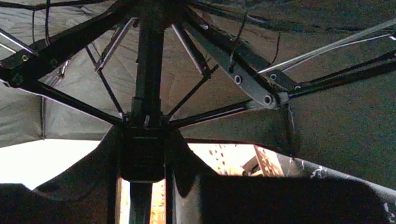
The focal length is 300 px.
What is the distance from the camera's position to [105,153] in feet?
0.33

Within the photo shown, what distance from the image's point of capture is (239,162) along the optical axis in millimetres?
584

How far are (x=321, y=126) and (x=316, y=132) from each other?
14 mm

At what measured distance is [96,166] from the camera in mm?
89

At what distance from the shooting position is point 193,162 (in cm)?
9.5

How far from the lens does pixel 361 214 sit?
0.04 meters

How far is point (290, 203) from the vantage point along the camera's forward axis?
34 mm

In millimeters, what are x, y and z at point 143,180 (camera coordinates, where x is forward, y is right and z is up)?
(125, -23, -29)

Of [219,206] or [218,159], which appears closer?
[219,206]

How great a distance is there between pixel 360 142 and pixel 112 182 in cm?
47.9

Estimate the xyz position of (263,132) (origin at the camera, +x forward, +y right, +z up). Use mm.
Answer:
(564, 117, -36)

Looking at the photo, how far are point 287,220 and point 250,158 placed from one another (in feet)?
1.83

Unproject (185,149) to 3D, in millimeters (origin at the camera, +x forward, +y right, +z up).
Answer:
(107, -5, -13)

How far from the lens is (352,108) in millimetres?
533

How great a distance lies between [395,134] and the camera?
46.7 centimetres

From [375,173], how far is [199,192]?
0.49 m

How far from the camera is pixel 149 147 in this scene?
0.413ft

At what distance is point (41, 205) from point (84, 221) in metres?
0.02
